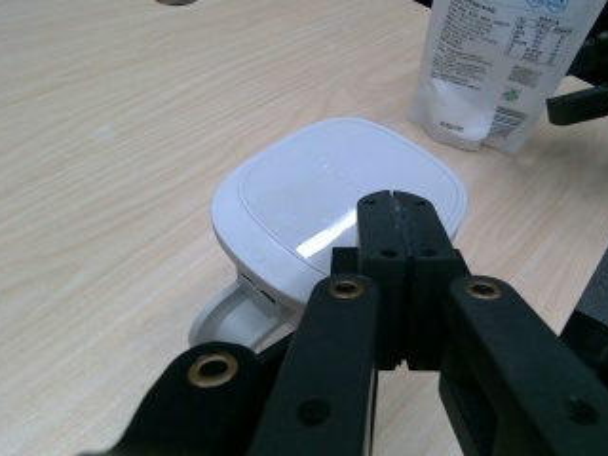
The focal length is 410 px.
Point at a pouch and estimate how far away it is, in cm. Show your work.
Position in the image: (498, 67)
Opposite edges: (422, 54), (559, 79)
Size in the image = √((559 − 422)² + (79 − 54)²) = 139 px
True size ≈ 10.4 cm
Distance = focal length × true size / size in the image = 410 × 10.4 / 139 = 30.7 cm
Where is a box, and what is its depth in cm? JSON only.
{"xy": [337, 185], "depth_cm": 14.9}
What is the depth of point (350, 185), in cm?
15.0
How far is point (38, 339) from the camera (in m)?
0.212
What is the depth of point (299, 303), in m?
0.100
